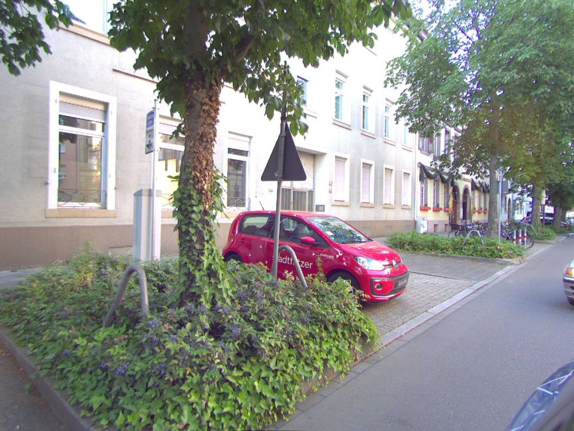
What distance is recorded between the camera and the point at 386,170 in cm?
1967

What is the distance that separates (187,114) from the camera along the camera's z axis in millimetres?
3207

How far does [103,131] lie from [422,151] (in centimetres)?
2018

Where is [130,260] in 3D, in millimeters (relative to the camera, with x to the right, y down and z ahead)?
(-2578, 703, 5687)

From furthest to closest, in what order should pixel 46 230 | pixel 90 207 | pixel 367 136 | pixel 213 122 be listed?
1. pixel 367 136
2. pixel 90 207
3. pixel 46 230
4. pixel 213 122

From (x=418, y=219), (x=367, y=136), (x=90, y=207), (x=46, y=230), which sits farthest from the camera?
(x=418, y=219)

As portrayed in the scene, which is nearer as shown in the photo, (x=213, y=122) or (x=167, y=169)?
(x=213, y=122)

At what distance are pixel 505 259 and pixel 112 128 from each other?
11870 millimetres

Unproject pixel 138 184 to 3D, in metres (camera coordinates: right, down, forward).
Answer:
(-14.92, -3.03, 34.76)

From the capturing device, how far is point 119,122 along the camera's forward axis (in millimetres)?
8380

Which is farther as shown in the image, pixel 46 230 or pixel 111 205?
pixel 111 205

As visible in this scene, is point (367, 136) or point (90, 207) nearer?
point (90, 207)

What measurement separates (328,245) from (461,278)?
4.46 metres

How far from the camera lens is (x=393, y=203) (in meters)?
20.2

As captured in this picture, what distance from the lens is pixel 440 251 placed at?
42.2 ft

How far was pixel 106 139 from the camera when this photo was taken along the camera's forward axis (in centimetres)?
829

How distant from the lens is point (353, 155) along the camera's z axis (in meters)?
16.9

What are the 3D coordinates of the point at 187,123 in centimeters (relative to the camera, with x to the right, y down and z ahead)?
(-92, -82, 322)

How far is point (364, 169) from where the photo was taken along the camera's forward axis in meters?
18.0

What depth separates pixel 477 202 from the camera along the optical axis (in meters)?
34.6

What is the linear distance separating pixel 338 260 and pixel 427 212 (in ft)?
68.2

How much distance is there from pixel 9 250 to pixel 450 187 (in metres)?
28.5

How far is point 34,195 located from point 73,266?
3252 mm
